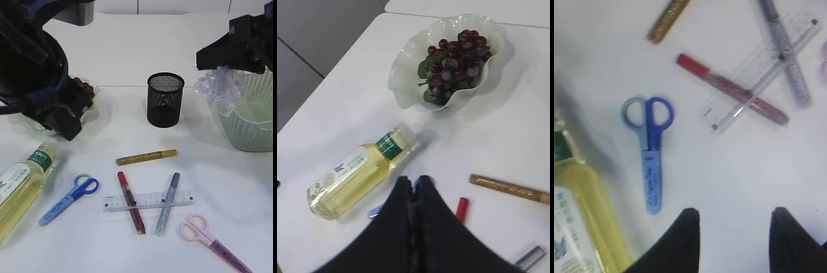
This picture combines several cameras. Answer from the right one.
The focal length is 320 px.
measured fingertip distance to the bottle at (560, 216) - 22 cm
